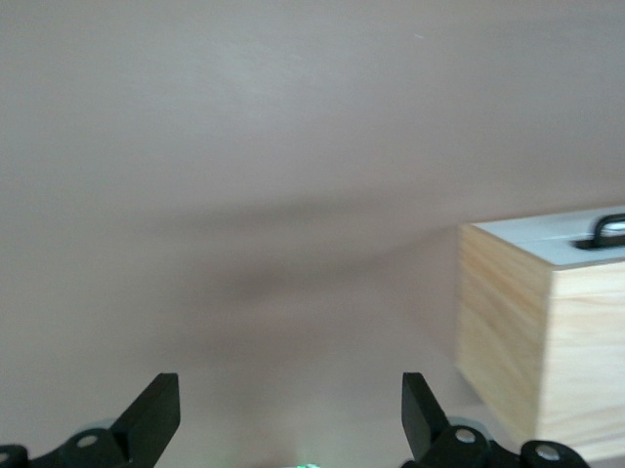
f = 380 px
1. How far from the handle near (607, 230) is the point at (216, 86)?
The distance is about 49.6 cm.
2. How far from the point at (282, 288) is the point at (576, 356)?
The distance is about 37.7 cm.
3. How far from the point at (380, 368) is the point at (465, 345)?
The distance is about 14.3 cm.
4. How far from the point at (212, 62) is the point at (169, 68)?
The distance is about 5.4 cm.
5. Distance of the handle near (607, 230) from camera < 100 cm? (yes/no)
Yes
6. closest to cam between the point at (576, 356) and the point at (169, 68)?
It's the point at (576, 356).
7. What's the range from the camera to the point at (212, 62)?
That's 47.4 cm.
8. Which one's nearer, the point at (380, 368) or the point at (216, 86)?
That's the point at (216, 86).
